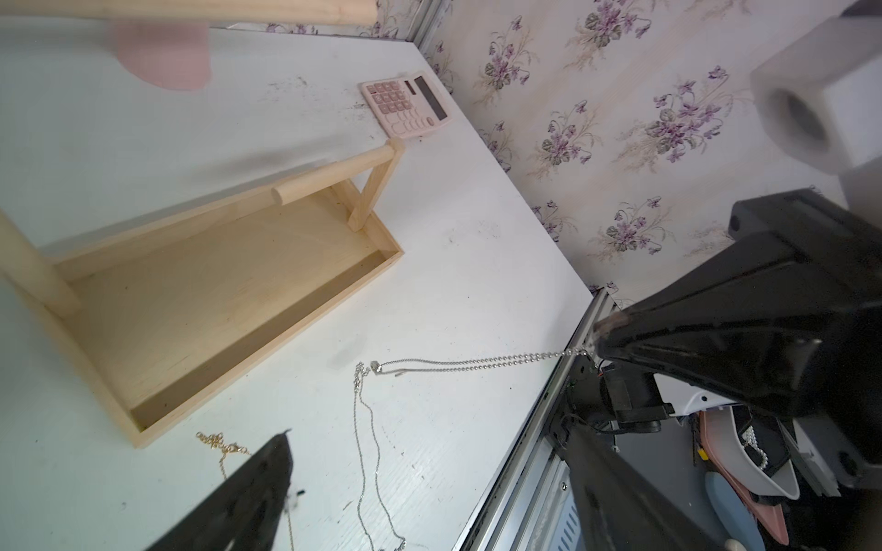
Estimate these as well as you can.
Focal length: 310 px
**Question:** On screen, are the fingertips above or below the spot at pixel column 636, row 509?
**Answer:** Above.

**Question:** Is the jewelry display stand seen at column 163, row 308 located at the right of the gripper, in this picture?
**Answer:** No.

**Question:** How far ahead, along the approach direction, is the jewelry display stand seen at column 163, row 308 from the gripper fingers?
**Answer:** 7 inches forward.

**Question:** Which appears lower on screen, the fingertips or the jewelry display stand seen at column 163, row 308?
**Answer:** The fingertips.

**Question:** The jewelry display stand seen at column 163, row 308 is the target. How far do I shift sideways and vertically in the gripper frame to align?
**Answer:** 10 inches left, 3 inches down.

